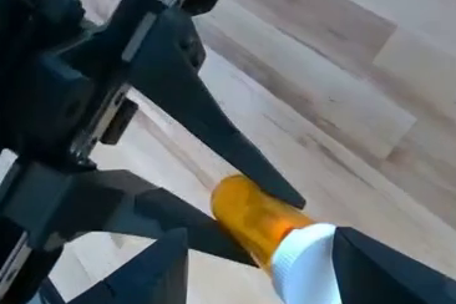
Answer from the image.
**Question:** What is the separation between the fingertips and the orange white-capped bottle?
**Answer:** 0.011 m.

